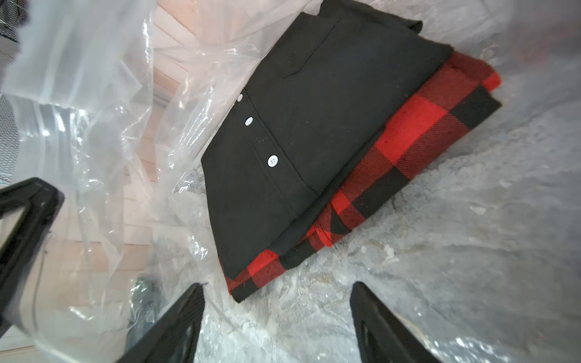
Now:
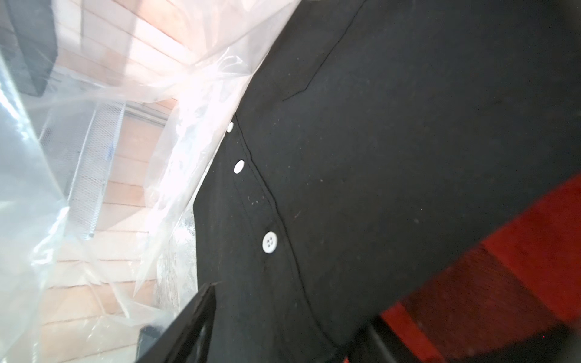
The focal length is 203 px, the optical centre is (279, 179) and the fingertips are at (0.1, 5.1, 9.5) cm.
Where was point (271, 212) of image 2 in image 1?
[273, 145]
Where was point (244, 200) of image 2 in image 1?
[253, 140]
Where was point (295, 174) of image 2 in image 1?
[289, 121]
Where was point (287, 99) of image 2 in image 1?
[286, 77]
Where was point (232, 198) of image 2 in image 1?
[242, 142]
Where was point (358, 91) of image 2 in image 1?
[333, 74]
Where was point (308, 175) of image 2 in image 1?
[298, 121]
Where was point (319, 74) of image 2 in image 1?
[307, 63]
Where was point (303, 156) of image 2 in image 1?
[295, 110]
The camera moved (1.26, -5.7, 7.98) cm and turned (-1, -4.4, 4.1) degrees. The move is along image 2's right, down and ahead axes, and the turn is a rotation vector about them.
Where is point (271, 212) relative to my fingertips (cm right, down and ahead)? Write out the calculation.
Same point in image 1: (273, 145)
Lens distortion: small, but non-square pixels can throw off triangulation
Depth by eye ≈ 13.2 cm
Right of the camera = (x − centre x) × depth / focal length = (271 − 279) × 13.2 / 203 = -0.5 cm
Down from the camera = (y − centre y) × depth / focal length = (212 − 179) × 13.2 / 203 = 2.1 cm
From the fingertips = (right, down, depth) − fingertips = (-0.5, 2.1, 13.2) − (0.1, 5.1, 9.5) = (-0.6, -3.0, 3.7) cm
Between the fingers? no
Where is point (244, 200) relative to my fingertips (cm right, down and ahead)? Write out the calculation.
Same point in image 1: (253, 140)
Lens distortion: small, but non-square pixels can throw off triangulation
Depth by eye ≈ 15.6 cm
Right of the camera = (x − centre x) × depth / focal length = (244 − 279) × 15.6 / 203 = -2.7 cm
Down from the camera = (y − centre y) × depth / focal length = (200 − 179) × 15.6 / 203 = 1.6 cm
From the fingertips = (right, down, depth) − fingertips = (-2.7, 1.6, 15.6) − (0.1, 5.1, 9.5) = (-2.8, -3.5, 6.1) cm
Between the fingers? no
